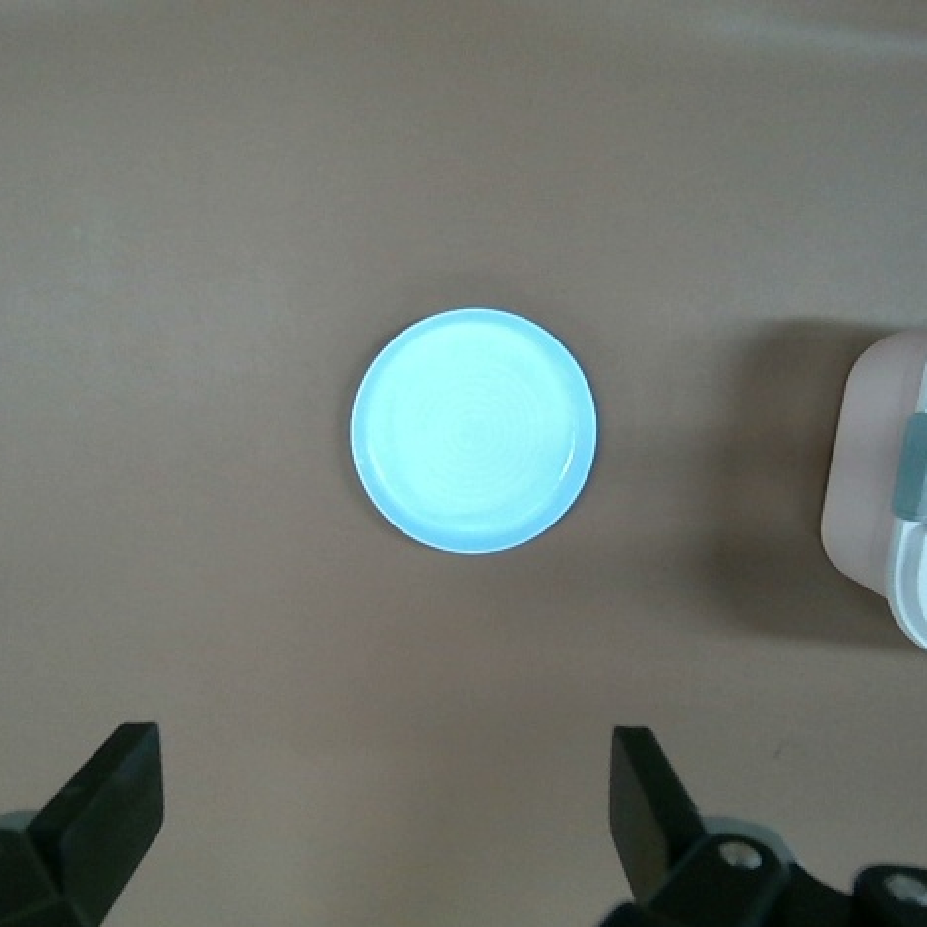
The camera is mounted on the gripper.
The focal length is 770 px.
Operator: In the wrist view, how should the gripper be shifted to sit in line with the blue plate at (473, 412)?
Robot: Right by 40 mm / up by 77 mm.
Operator: The blue plate at (473, 412) is how far from the camera?
Robot: 591 mm.
